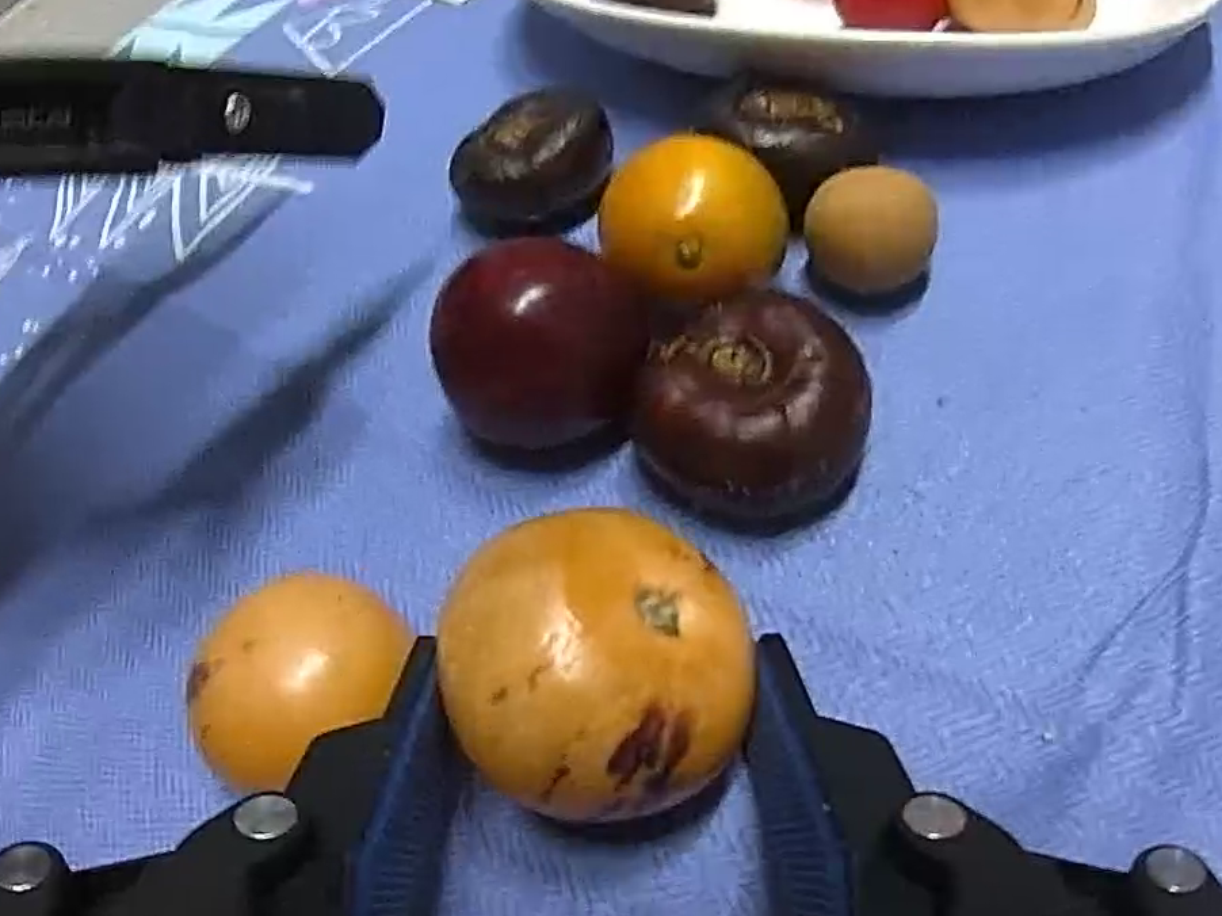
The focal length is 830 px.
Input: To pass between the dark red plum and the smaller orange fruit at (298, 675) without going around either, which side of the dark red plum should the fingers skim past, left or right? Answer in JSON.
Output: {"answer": "left"}
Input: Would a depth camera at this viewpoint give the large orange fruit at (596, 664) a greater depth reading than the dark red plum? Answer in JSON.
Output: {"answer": "no"}
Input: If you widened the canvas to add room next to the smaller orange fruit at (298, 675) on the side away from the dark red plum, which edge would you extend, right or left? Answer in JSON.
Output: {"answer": "left"}
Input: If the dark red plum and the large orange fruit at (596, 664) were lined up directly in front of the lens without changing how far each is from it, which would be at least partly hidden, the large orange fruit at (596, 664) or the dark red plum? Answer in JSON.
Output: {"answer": "the dark red plum"}
